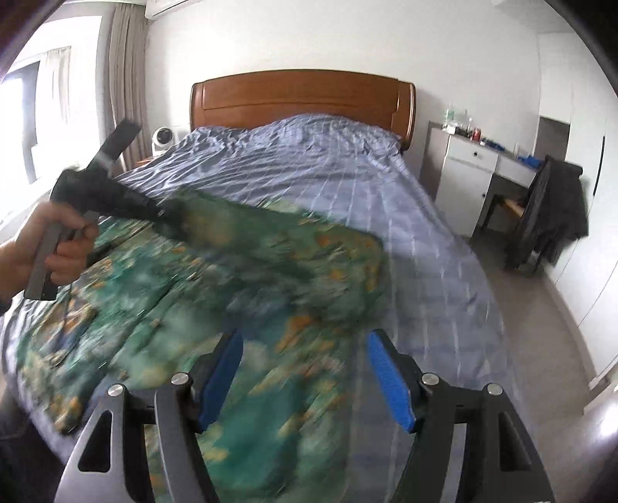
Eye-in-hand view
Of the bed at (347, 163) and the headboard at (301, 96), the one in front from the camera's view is the bed.
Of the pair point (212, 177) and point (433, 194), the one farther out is point (433, 194).
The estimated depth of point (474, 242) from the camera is 154 centimeters.
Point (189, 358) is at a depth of 23 centimeters.
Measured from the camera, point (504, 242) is 160 centimeters away.
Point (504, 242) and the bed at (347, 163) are 175 centimeters apart.
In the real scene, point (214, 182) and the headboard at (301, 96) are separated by 122 centimeters, point to point.
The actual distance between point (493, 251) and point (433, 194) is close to 72 centimeters.
